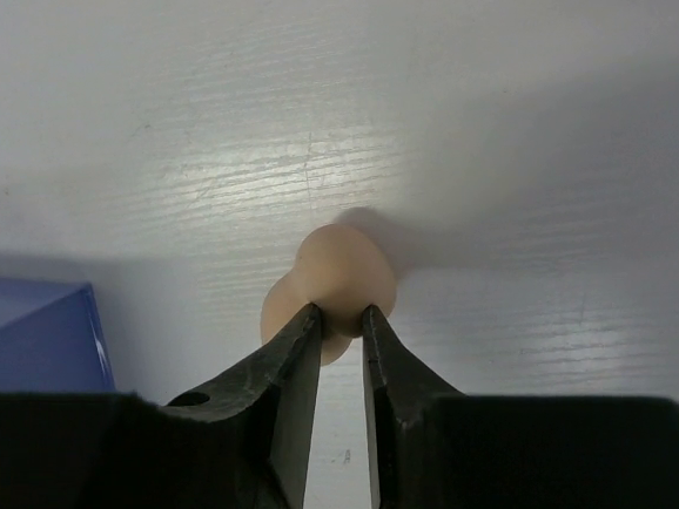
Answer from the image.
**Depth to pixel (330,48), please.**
roughly 14.9 centimeters

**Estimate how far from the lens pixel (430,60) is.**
roughly 14.2 centimeters

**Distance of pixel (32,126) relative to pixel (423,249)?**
roughly 16.3 centimeters

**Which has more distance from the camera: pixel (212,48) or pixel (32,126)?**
pixel (32,126)

